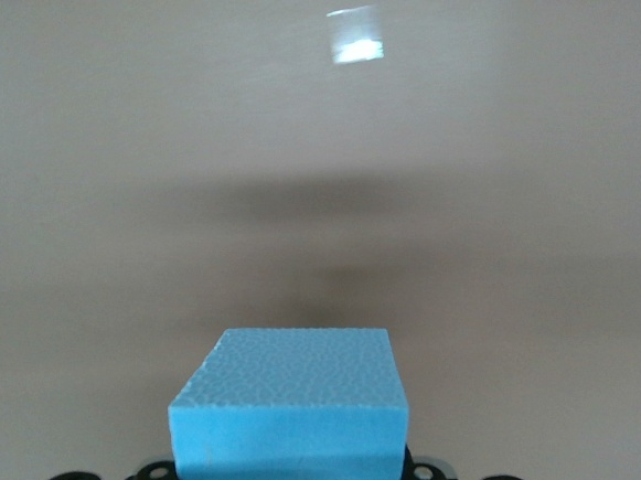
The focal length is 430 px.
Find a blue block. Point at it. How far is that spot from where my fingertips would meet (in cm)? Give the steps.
Where the fingertips would meet: pixel (303, 431), depth ≈ 16.4 cm
Blue block: pixel (288, 424), depth ≈ 10.8 cm
Forward = object depth − fingertip depth = 10.8 − 16.4 = -5.6 cm
Right of the fingertips ≈ 0.0 cm
Down from the fingertips ≈ -2.3 cm
Straight-line distance = √(forward² + right² + down²) = √((-5.6)² + 0.0² + (-2.3)²) = 6.1 cm
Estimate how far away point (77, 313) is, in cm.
30.7
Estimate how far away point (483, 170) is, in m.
0.274
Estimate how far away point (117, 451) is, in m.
0.347
